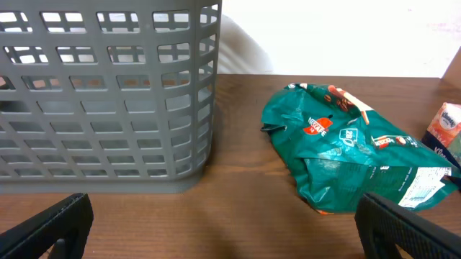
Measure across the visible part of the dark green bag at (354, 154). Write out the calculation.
Real size ≈ 12.7 cm
Endpoints: (317, 209), (381, 117)
Size in pixels = sqrt((381 - 317)^2 + (209 - 117)^2) = 112 px
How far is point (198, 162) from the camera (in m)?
0.29
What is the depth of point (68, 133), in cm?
22.0
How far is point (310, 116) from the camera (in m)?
0.31
